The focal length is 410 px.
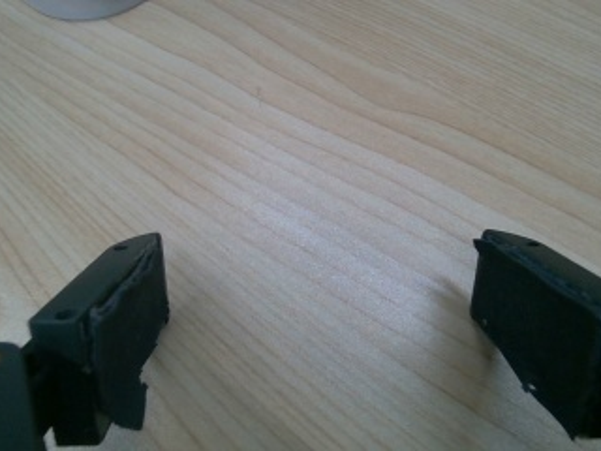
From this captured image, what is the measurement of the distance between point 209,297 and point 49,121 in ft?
0.277

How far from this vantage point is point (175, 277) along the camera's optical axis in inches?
4.25

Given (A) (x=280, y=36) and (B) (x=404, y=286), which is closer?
(B) (x=404, y=286)

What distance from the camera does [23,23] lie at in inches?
6.15

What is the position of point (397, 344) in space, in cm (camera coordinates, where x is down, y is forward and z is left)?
(2.9, 10.1, -2.4)

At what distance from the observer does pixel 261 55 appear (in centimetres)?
15.0

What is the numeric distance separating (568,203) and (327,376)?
0.088 metres

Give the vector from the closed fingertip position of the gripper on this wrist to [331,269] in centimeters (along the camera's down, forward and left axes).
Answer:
(0.5, -0.2, -0.3)

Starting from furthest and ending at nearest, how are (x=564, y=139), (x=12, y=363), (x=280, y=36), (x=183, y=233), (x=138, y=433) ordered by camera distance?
(x=280, y=36), (x=564, y=139), (x=183, y=233), (x=138, y=433), (x=12, y=363)

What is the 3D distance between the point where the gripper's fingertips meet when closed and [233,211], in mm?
27

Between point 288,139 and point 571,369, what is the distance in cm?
9.5

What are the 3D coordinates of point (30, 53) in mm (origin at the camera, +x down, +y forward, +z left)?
(-64, 148, 101)

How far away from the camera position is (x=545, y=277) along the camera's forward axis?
7.0cm

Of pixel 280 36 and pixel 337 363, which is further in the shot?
pixel 280 36

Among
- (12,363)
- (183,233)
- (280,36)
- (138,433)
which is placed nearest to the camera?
(12,363)

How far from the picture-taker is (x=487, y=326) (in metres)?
0.092

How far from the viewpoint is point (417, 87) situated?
0.144m

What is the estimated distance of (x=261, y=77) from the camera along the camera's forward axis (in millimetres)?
144

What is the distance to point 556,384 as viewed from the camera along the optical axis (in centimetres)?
6.8

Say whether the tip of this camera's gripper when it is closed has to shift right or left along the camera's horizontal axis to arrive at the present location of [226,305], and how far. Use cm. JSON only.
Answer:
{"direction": "left", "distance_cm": 2.4}

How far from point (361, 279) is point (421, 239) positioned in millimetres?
22

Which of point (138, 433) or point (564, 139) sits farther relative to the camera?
point (564, 139)

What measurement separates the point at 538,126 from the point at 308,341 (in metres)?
0.104

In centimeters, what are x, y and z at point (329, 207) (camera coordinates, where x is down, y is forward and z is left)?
(-0.5, 12.0, -0.8)

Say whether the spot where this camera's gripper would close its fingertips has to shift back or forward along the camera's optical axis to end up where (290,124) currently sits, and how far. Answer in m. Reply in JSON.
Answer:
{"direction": "forward", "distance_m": 0.022}

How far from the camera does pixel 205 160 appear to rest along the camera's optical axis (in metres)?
0.126

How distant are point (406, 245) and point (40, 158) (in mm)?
115
